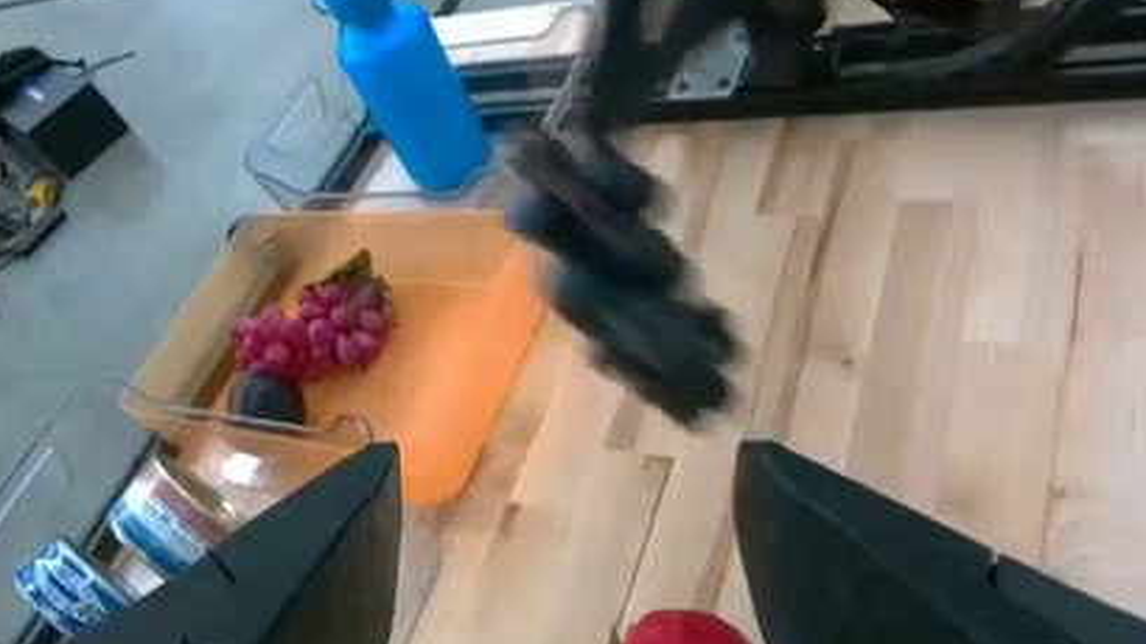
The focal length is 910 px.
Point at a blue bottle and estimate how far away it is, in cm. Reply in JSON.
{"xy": [390, 54], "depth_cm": 64.4}
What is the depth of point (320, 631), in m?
0.071
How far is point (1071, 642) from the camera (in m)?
0.061
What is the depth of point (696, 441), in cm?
50.0
